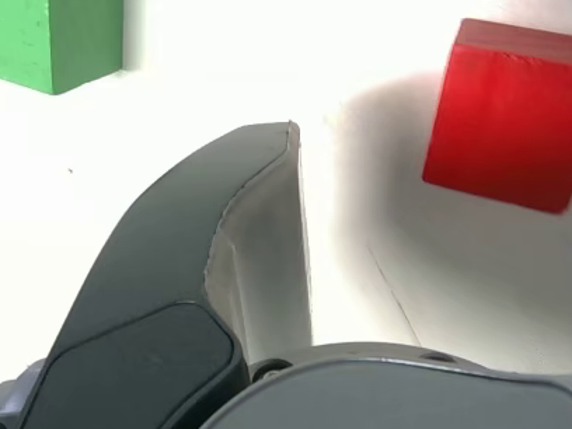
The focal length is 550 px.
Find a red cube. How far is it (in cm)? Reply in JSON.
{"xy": [519, 114], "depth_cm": 13.9}
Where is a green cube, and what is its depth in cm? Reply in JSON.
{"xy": [35, 17], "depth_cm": 17.8}
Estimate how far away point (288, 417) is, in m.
0.057
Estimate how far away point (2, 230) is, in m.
0.293
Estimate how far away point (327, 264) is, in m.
0.230
